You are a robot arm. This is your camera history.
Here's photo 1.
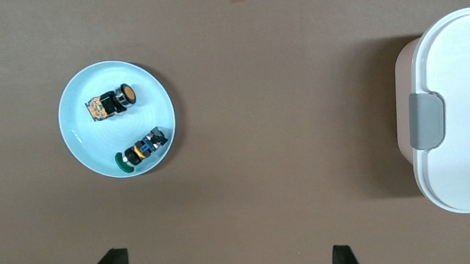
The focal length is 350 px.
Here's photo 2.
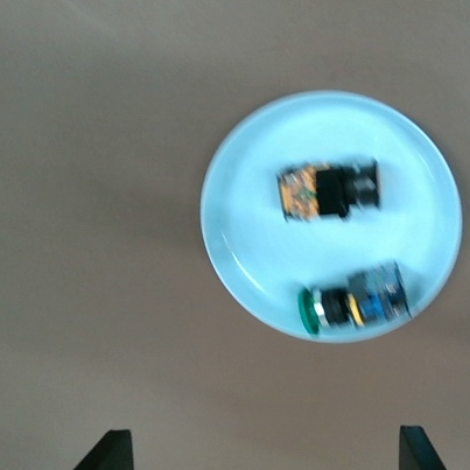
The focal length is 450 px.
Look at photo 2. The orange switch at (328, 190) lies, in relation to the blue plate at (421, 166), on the left side of it in the image.
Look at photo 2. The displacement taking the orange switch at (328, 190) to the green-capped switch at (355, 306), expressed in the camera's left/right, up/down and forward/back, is 2 cm to the right, 8 cm down and 2 cm forward.
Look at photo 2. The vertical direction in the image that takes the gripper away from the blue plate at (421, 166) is down.
